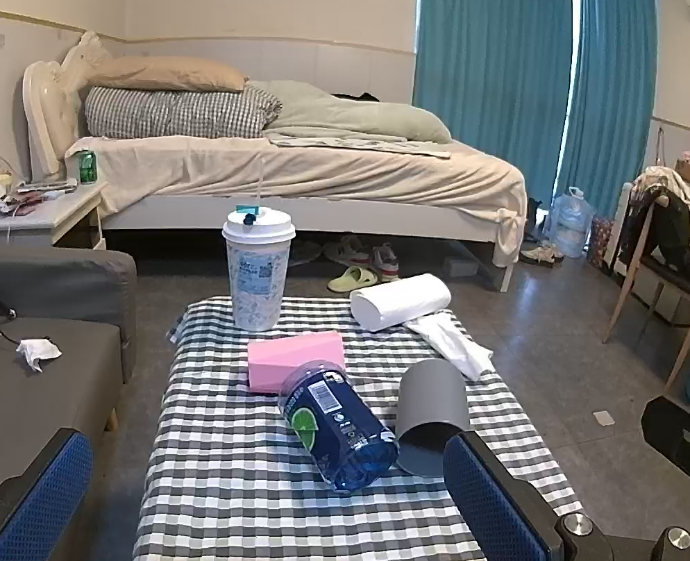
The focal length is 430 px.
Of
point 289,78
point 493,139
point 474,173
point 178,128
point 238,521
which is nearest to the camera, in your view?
point 238,521

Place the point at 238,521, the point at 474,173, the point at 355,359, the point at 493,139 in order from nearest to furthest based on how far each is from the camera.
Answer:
the point at 238,521, the point at 355,359, the point at 474,173, the point at 493,139

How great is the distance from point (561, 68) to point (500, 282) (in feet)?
8.63

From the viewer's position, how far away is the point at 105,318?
2.838 feet

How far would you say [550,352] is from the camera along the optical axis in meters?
1.60

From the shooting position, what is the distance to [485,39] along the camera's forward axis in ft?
9.88

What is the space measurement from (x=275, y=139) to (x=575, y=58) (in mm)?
3212

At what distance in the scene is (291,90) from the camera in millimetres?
2288

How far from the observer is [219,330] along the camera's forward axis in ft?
1.74

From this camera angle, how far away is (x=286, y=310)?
60.3 centimetres

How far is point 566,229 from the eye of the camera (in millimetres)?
2779

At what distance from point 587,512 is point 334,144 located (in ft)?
5.08

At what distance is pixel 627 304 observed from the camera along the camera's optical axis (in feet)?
7.27

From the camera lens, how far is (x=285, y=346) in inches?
16.84

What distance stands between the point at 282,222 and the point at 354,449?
0.29m

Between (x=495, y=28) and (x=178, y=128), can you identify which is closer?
(x=178, y=128)

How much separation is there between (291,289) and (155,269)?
1.972 feet

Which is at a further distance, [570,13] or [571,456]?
[570,13]

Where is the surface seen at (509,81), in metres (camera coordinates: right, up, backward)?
(1.476, 1.694, -3.203)

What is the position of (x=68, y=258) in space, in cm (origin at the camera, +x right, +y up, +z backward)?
(-62.1, 6.0, -82.4)

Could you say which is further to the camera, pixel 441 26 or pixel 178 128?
pixel 441 26

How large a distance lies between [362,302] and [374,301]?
0.068ft

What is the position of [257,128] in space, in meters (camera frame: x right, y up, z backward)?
(-0.345, 0.635, -1.674)
